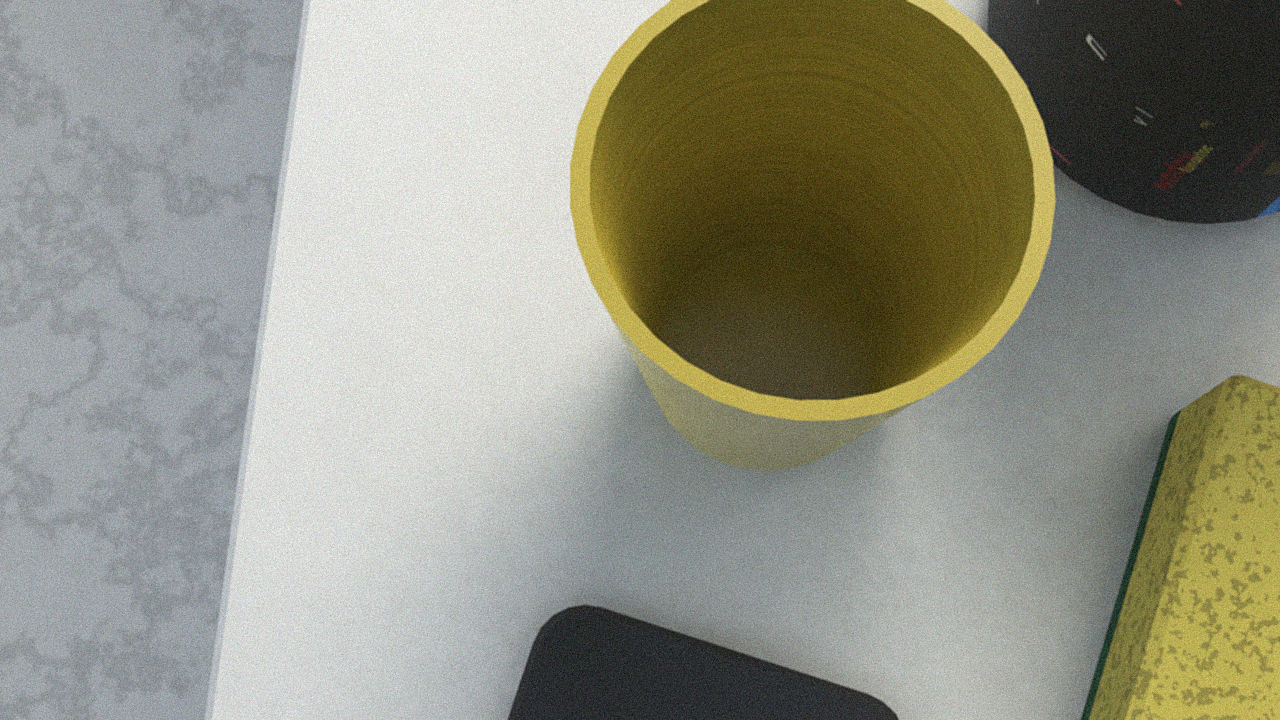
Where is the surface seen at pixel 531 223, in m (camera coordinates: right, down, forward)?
(-0.023, -0.029, 0.362)

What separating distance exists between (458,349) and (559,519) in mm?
42

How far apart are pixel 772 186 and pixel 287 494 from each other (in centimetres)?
11.8

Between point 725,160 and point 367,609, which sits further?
point 367,609

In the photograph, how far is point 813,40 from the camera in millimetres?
277

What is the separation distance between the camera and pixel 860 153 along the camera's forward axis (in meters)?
0.307

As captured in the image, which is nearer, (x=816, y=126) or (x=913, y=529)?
(x=816, y=126)

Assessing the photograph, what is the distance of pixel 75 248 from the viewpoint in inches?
45.46

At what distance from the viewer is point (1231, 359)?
0.354 meters

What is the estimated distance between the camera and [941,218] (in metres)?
0.296

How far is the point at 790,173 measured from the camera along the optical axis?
0.324m

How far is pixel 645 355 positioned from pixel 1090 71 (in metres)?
0.122

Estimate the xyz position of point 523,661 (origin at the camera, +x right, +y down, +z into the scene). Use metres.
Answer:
(-0.024, 0.061, 0.341)

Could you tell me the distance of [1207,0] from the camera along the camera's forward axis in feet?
0.891

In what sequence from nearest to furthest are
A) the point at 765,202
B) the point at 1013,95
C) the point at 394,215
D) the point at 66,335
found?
the point at 1013,95 → the point at 765,202 → the point at 394,215 → the point at 66,335

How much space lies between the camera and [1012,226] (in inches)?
10.25

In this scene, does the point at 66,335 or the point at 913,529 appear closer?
the point at 913,529

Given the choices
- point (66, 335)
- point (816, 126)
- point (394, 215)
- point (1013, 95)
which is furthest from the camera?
point (66, 335)

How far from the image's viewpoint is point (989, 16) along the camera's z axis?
36.4cm

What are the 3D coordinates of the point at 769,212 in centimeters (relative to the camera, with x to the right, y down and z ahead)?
(2.6, -3.0, 34.1)

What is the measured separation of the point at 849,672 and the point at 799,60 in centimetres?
12.8

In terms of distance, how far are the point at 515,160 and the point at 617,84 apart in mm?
113

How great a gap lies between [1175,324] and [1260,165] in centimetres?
4.7
